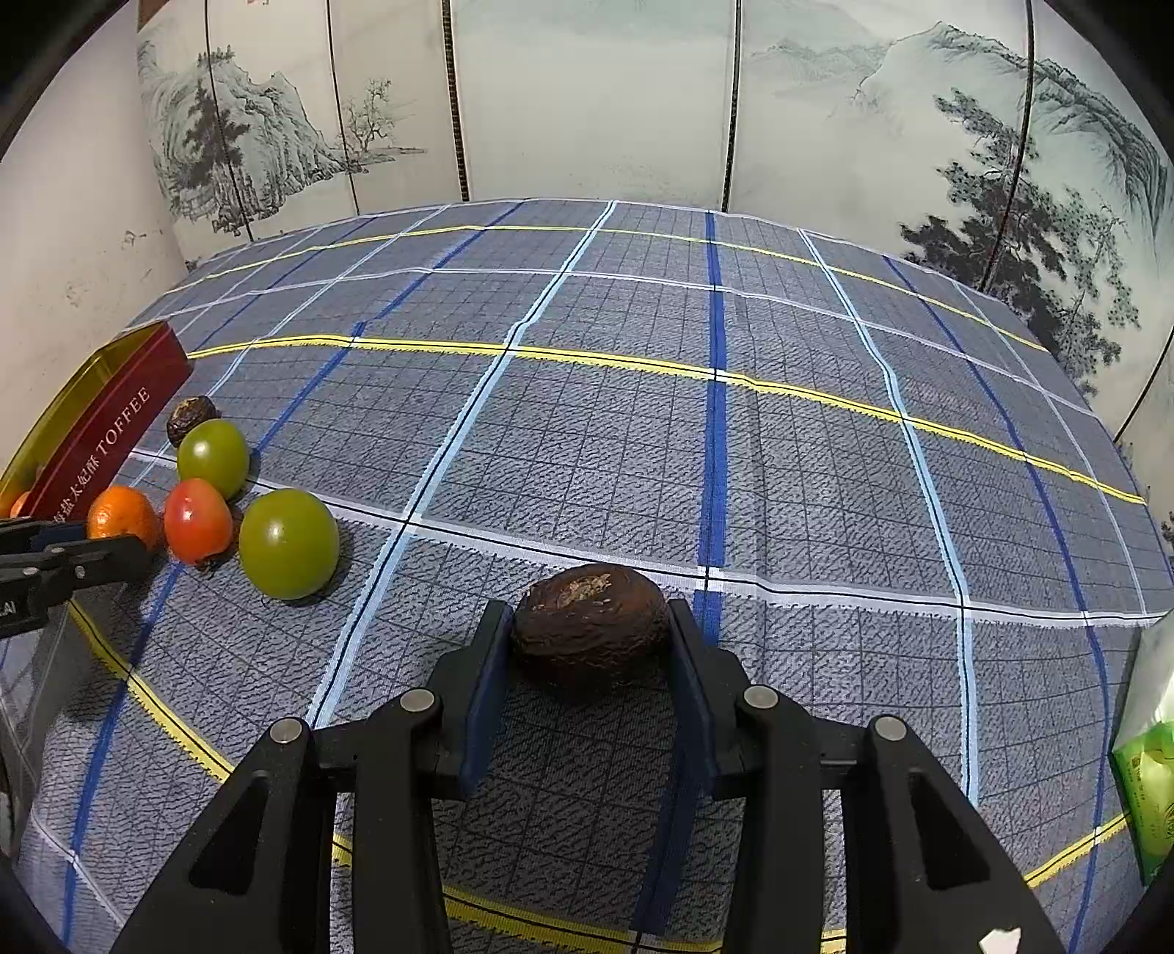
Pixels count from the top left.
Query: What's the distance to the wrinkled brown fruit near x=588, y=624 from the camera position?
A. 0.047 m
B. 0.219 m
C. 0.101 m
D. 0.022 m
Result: C. 0.101 m
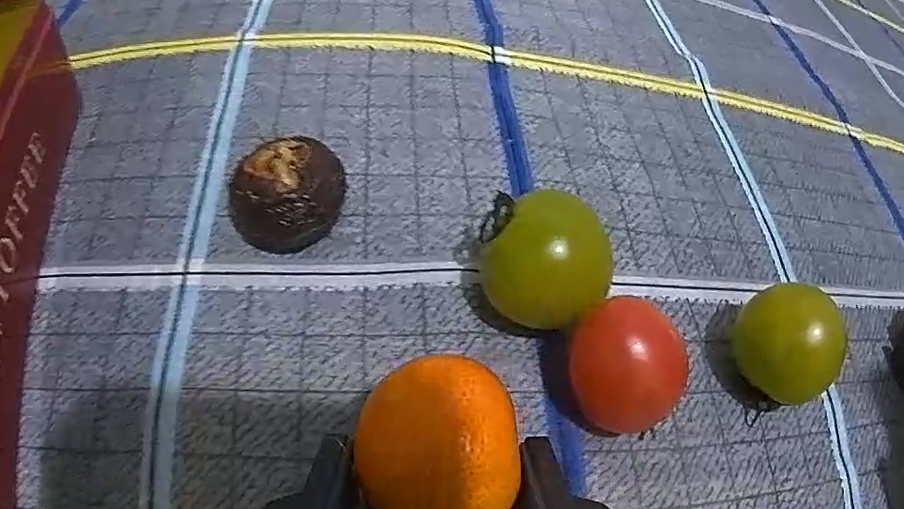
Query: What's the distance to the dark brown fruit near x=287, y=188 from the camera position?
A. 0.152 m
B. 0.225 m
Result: A. 0.152 m
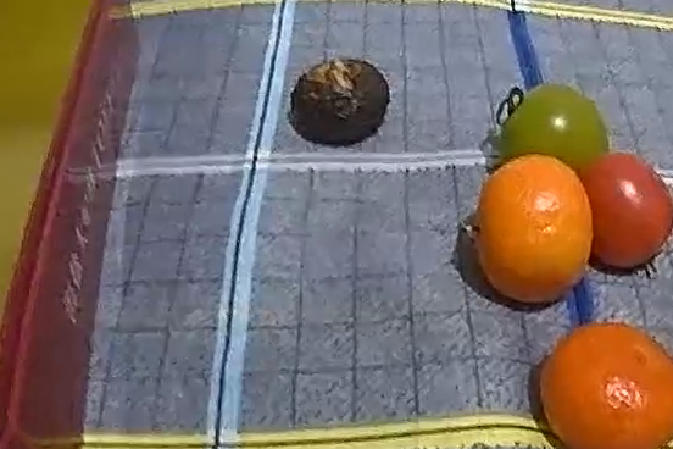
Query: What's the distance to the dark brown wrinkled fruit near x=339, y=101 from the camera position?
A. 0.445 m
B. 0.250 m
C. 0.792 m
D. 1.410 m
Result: B. 0.250 m
